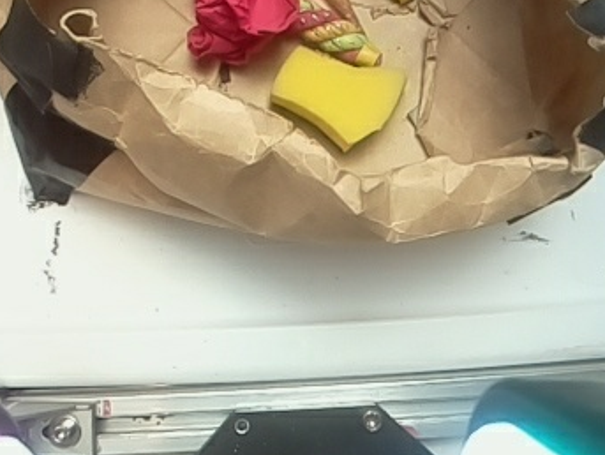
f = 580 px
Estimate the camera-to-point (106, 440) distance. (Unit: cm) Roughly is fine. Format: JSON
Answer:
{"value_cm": 29}
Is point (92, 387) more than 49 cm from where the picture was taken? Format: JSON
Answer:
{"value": false}
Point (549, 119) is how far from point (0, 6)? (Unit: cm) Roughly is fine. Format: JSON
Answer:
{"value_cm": 25}
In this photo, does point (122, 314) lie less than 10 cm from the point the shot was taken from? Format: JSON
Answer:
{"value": false}
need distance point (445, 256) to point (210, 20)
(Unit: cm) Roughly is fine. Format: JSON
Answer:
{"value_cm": 16}
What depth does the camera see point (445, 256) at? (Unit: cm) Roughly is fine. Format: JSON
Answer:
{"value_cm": 30}
